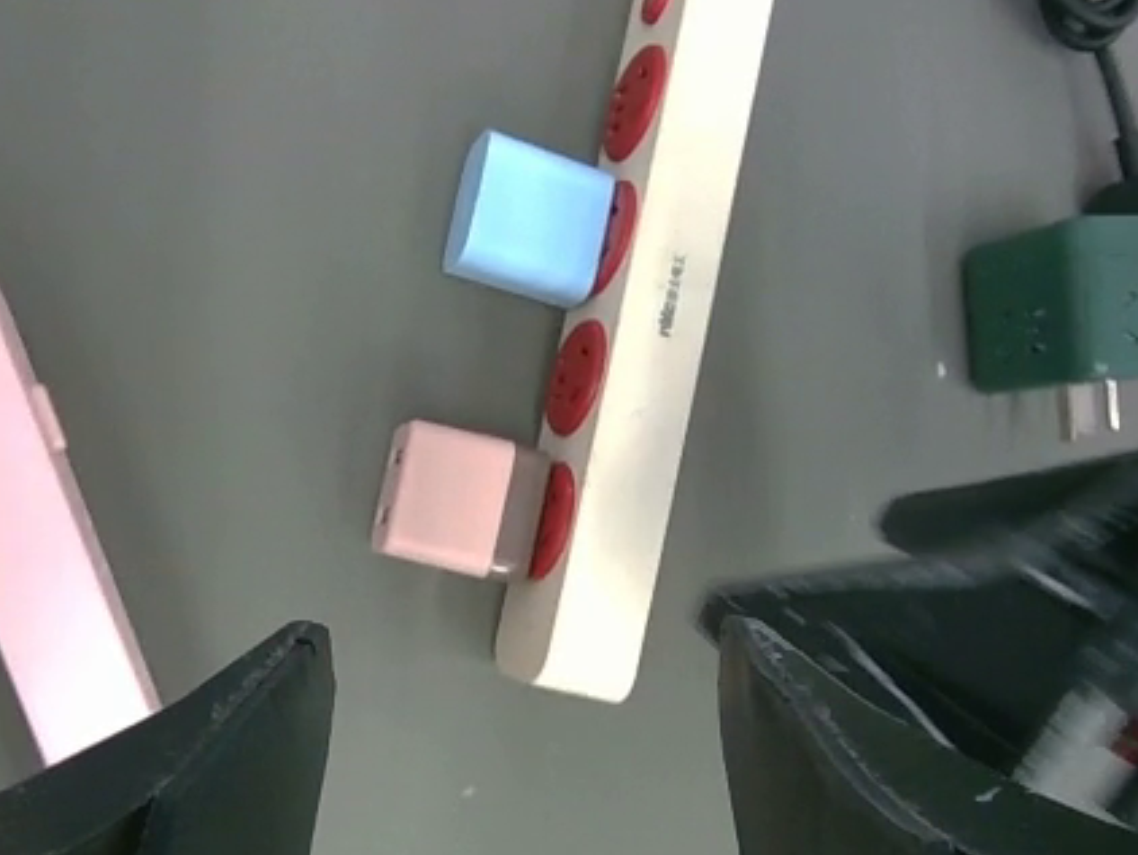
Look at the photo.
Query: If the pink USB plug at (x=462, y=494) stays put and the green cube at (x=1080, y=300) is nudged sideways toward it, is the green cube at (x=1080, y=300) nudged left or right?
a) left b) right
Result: a
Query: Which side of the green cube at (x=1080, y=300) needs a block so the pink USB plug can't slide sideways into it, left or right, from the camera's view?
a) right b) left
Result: b
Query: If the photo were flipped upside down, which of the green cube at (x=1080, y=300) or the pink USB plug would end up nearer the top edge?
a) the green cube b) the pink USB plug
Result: b
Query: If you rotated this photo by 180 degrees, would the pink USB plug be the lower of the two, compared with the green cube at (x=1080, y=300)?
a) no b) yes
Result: a
